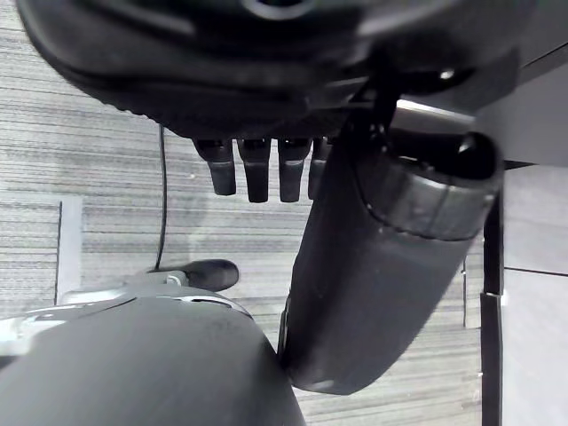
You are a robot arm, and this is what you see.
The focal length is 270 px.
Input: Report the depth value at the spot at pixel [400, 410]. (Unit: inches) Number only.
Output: 26.2
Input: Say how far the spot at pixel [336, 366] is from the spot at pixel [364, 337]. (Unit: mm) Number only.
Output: 14
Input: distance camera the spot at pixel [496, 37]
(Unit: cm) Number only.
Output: 4.2
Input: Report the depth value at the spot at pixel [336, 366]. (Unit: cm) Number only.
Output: 6.9
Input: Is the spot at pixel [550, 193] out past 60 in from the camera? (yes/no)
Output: no
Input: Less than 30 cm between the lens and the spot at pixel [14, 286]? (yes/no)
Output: no
